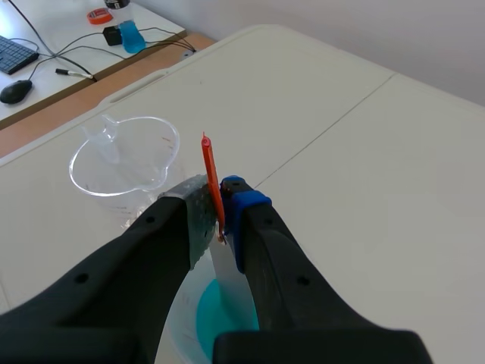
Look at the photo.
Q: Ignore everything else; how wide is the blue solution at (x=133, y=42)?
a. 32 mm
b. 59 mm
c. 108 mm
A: b
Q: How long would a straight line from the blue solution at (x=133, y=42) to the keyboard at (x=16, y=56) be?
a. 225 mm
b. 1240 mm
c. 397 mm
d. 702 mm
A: c
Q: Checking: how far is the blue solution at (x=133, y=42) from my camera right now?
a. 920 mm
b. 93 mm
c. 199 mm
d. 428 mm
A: a
